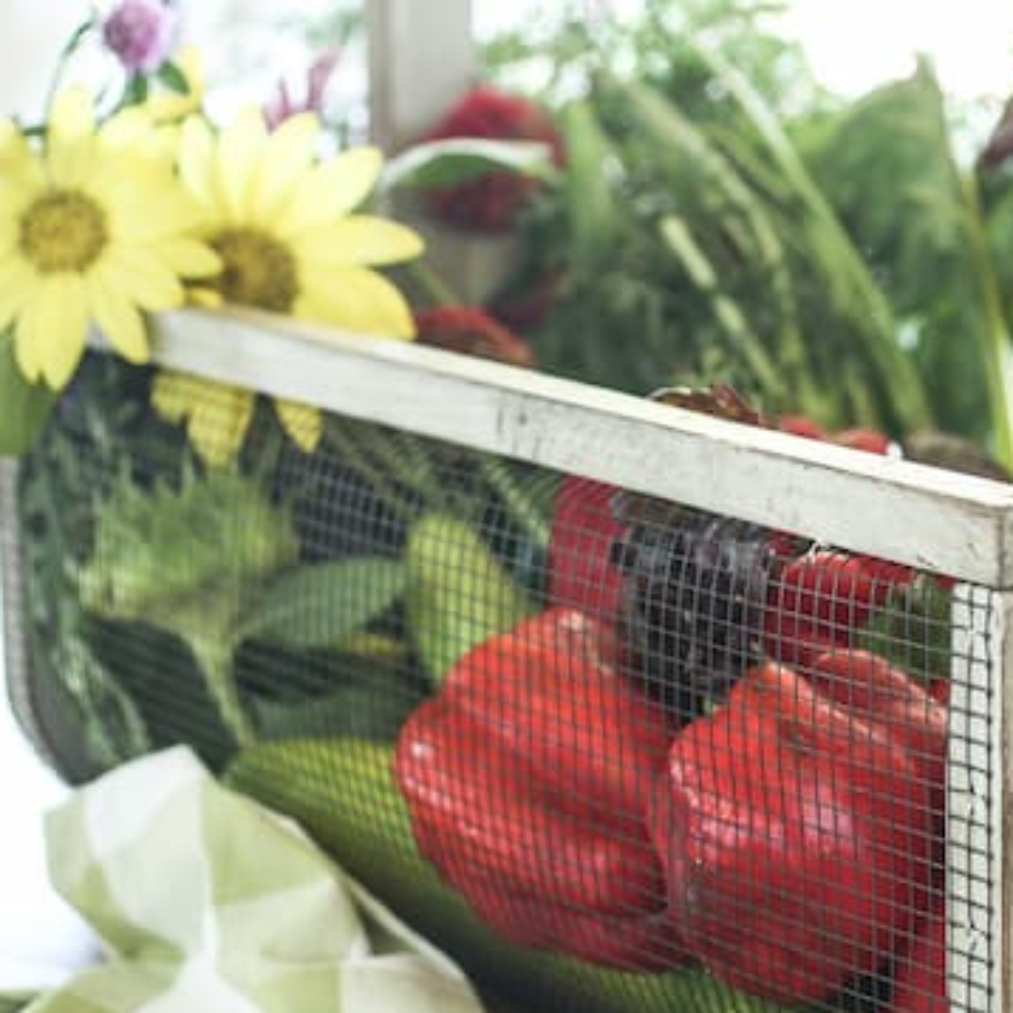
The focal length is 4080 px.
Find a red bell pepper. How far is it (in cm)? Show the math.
Location: (544, 793)
Endpoints: (499, 635), (598, 963)
Apparent span = √((598 − 499)² + (963 − 635)²) = 343 px
Actual span ≈ 10.0 cm
Depth = focal length × actual span ÷ apparent span = 4080 × 10.0 ÷ 343 = 119.0 cm
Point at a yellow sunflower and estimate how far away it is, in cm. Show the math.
Location: (281, 258)
Endpoints: (230, 459), (307, 114)
Apparent span = √((307 − 230)² + (459 − 114)²) = 353 px
Actual span ≈ 11.6 cm
Depth = focal length × actual span ÷ apparent span = 4080 × 11.6 ÷ 353 = 134.1 cm
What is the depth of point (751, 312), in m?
1.55
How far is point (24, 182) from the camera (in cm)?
130.6
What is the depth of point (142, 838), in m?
1.30
